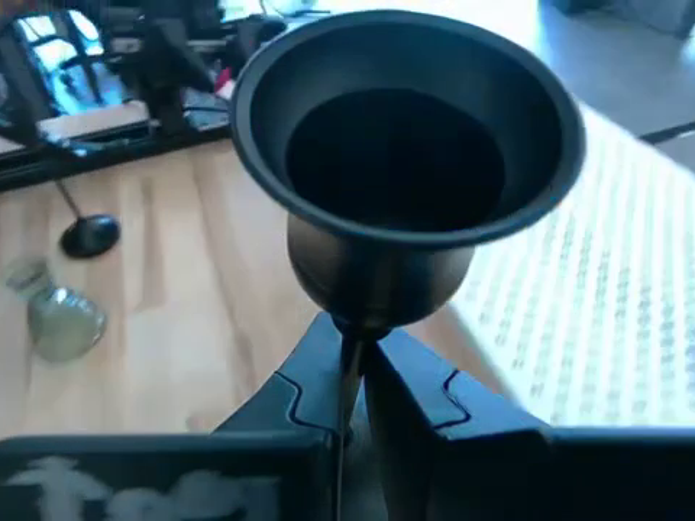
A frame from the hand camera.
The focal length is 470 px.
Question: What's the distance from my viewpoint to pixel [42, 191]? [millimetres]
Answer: 602 millimetres

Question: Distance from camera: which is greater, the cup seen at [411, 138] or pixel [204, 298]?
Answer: Pixel [204, 298]

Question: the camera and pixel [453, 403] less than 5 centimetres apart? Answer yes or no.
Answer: No

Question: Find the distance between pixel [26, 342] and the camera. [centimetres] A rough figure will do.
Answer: 43 centimetres

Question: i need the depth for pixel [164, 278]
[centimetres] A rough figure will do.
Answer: 49 centimetres

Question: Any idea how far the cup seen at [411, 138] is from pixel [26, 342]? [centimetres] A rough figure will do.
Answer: 48 centimetres

